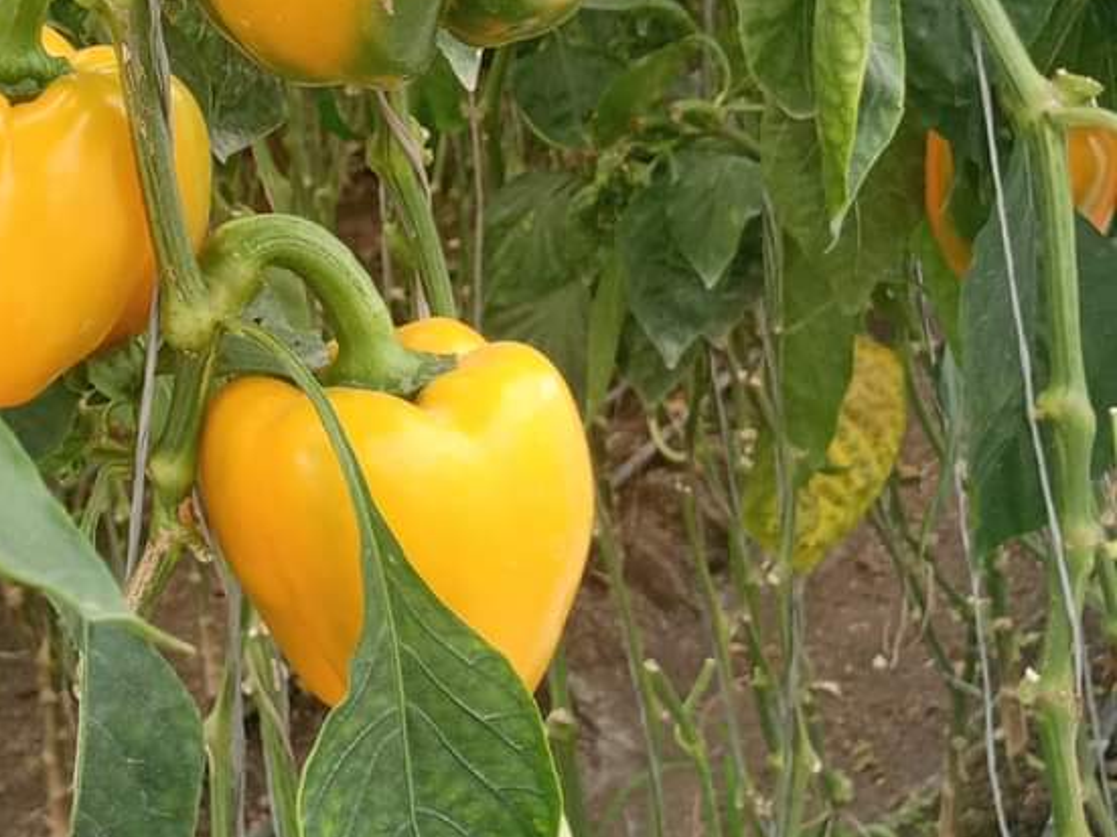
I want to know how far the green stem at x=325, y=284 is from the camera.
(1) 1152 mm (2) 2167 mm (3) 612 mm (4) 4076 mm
(3)

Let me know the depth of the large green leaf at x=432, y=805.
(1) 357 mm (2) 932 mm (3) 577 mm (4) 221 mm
(3)

